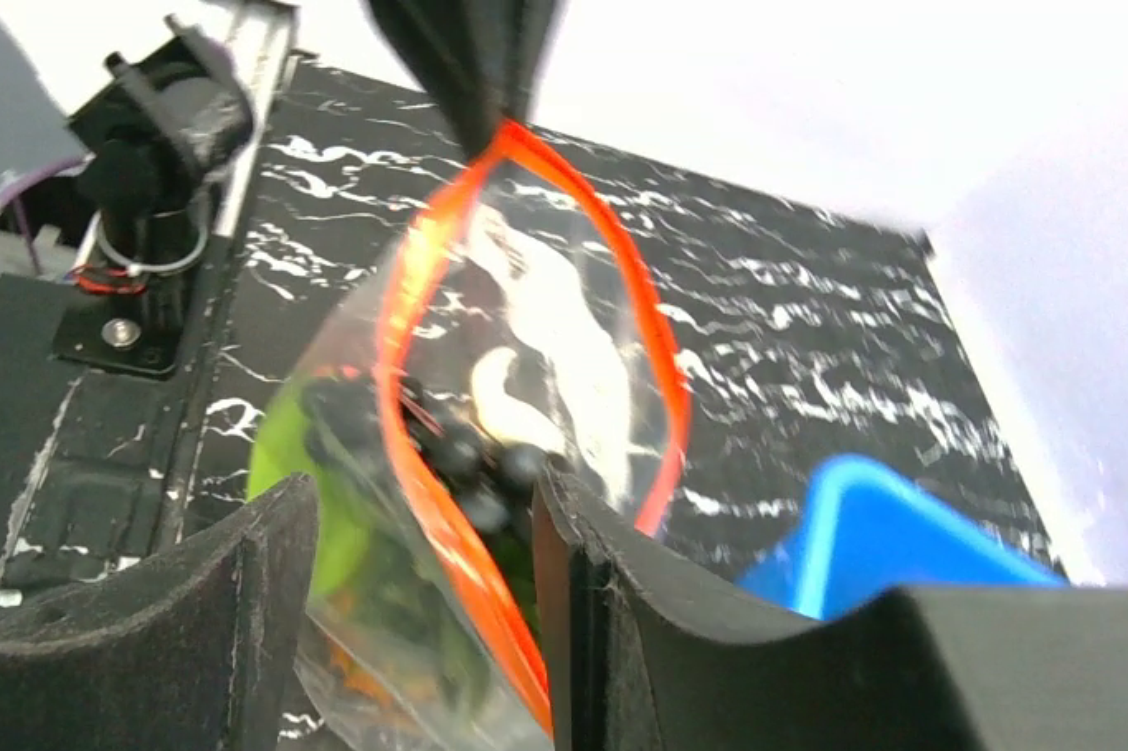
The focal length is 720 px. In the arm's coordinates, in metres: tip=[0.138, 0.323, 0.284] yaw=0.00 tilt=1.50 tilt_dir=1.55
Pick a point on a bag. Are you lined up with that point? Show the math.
Bag: at (489, 362)
Where the gripper would land, going straight down: (282, 734)
Gap right in the picture ≈ 0.039 m
Gap up in the picture ≈ 0.088 m
Picture right, in the arm's axes = (cos(yaw), sin(yaw)) = (cos(0.00), sin(0.00)) = (1.000, 0.000)
Picture up, in the arm's axes = (-sin(yaw), cos(yaw)) = (0.000, 1.000)
Move = gap right × picture right + gap up × picture up = 0.039 × (1.000, 0.000) + 0.088 × (0.000, 1.000) = (0.039, 0.088) m
New position = tip + move = (0.138, 0.323) + (0.039, 0.088) = (0.177, 0.411) m
Distance to move = √(0.039² + 0.088²) = 0.096 m
Lined up (within 0.02 m)? 0.096 ≥ 0.02, so no
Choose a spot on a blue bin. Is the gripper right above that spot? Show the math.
Blue bin: at (882, 537)
Where the gripper would land, going straight down: (282, 734)
Gap right in the picture ≈ 0.322 m
Gap up in the picture ≈ 0.102 m
Picture right, in the arm's axes = (cos(yaw), sin(yaw)) = (cos(0.00), sin(0.00)) = (1.000, 0.000)
Picture up, in the arm's axes = (-sin(yaw), cos(yaw)) = (0.000, 1.000)
Move = gap right × picture right + gap up × picture up = 0.322 × (1.000, 0.000) + 0.102 × (0.000, 1.000) = (0.322, 0.102) m
New position = tip + move = (0.138, 0.323) + (0.322, 0.102) = (0.460, 0.425) m
Distance to move = √(0.322² + 0.102²) = 0.338 m
Lined up (within 0.02 m)? 0.338 ≥ 0.02, so no
